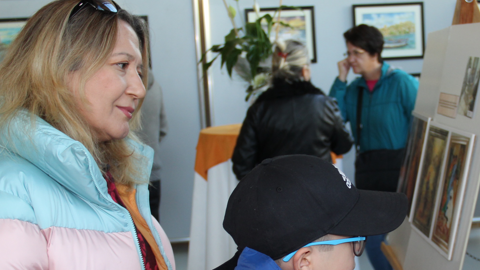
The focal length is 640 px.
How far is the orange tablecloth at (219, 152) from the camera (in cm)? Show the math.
Opposite edges: (222, 125), (205, 179)
True size: about 29.9 cm
Size in the image = sqrt((222 - 205)^2 + (179 - 125)^2) = 57 px
Depth = focal length * true size / size in the image = 640 * 29.9 / 57 = 335.7 cm
